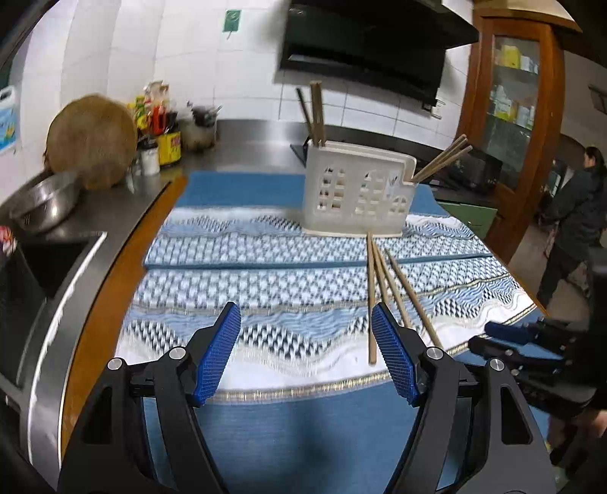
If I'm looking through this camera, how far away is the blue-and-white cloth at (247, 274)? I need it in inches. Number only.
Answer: 11.5
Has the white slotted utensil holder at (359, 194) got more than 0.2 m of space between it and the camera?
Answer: Yes.
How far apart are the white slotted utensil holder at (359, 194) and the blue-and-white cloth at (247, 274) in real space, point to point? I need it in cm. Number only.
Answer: 20.3
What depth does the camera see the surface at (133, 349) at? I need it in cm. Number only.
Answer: 17.6
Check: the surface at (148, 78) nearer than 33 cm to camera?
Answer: No.
